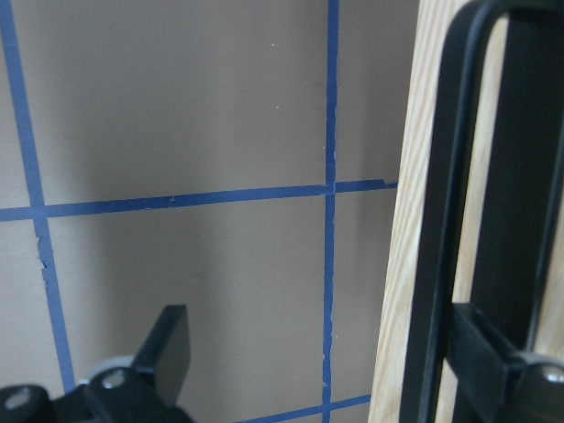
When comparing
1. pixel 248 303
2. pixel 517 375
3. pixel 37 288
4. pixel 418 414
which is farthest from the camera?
pixel 248 303

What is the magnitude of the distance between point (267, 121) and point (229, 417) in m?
0.291

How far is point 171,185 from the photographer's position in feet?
1.159

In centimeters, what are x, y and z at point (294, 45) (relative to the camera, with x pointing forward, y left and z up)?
(35.0, -1.0, 13.6)

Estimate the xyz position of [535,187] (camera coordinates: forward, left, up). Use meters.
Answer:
(0.123, -0.073, 0.007)

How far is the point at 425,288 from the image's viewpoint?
133 millimetres

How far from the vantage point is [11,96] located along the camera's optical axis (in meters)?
0.308

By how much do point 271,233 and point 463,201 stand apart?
0.898ft

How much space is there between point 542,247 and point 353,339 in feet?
1.118

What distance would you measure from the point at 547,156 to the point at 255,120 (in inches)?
10.38

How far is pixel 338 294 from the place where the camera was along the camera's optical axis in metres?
0.423

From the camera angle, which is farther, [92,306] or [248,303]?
[248,303]

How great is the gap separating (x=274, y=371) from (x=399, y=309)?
0.834 feet

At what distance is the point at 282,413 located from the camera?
44.2 cm

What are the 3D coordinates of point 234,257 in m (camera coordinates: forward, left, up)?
(0.384, 0.043, -0.041)

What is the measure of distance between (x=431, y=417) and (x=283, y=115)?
27.3 cm

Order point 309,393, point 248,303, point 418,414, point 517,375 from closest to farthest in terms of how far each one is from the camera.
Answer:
point 517,375, point 418,414, point 248,303, point 309,393

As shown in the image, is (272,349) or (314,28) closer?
(314,28)

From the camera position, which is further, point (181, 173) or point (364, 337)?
point (364, 337)

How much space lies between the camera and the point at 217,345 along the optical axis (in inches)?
15.84

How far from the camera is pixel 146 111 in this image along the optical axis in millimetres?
334

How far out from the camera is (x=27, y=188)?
32.5 cm

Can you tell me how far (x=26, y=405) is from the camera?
9.1 cm
